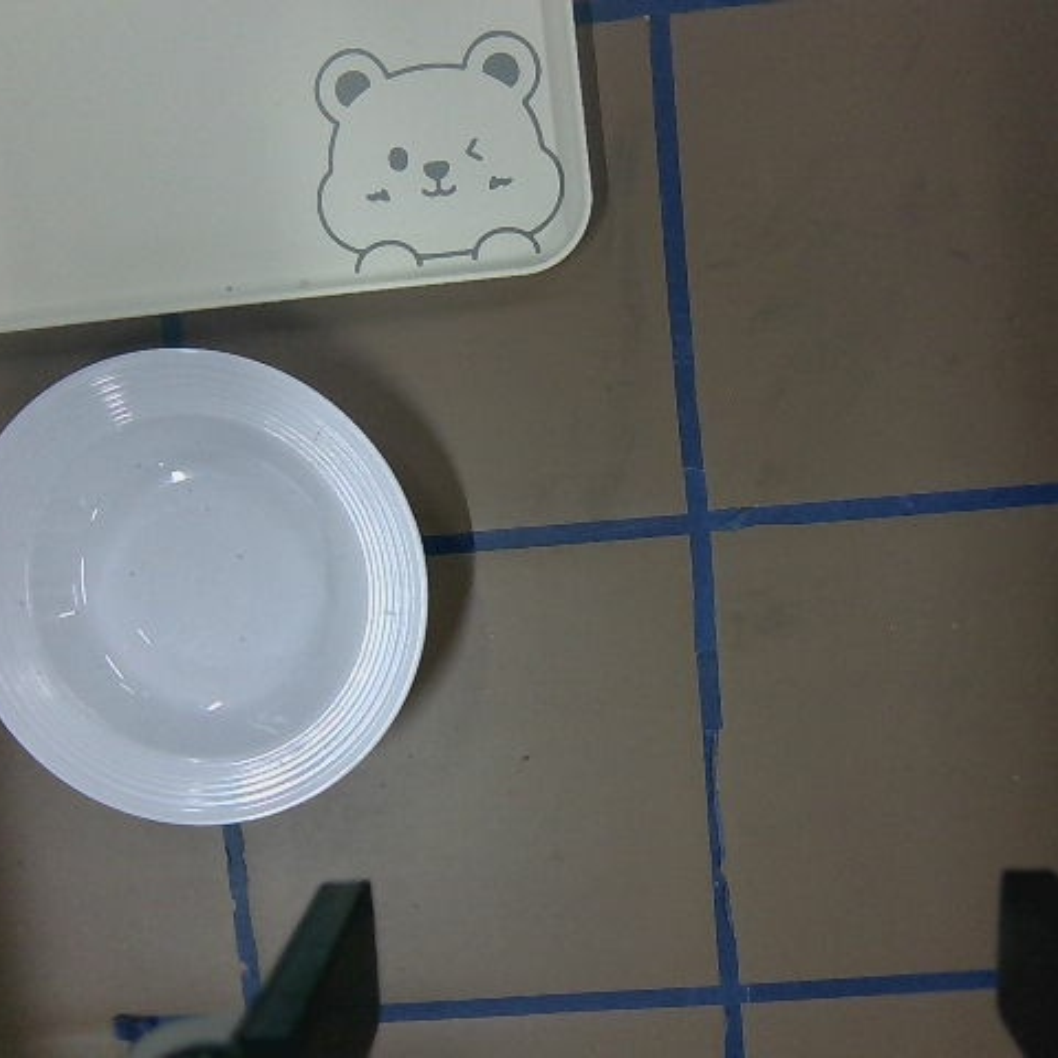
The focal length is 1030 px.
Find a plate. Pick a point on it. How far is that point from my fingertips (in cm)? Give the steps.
Where the fingertips would meet: at (679, 898), depth ≈ 16.0 cm
Plate: at (190, 583), depth ≈ 50.1 cm
Forward = object depth − fingertip depth = 50.1 − 16.0 = 34.1 cm
Right of the fingertips ≈ -21.4 cm
Down from the fingertips ≈ -3.1 cm
Total distance = √(forward² + right² + down²) = √(34.1² + (-21.4)² + (-3.1)²) = 40.4 cm
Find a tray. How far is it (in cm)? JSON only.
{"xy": [150, 155], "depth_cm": 48.3}
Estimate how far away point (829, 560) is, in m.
0.490
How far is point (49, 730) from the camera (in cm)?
48.8
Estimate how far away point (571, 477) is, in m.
0.493
